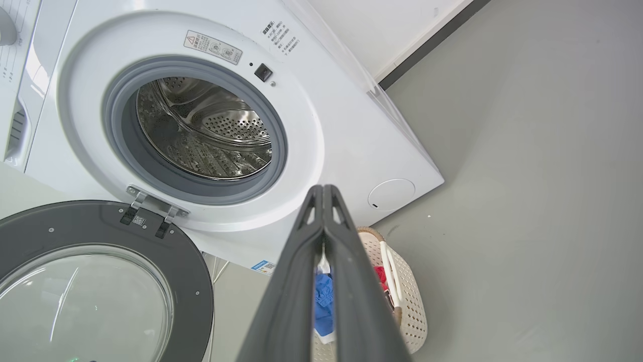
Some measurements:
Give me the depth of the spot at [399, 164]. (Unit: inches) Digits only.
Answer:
21
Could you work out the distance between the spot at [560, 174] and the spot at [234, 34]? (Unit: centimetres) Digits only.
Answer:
62
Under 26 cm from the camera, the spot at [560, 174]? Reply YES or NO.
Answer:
NO
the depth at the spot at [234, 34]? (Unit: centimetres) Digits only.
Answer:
36
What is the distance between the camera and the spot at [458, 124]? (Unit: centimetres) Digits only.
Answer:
68
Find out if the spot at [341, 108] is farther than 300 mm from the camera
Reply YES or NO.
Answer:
YES
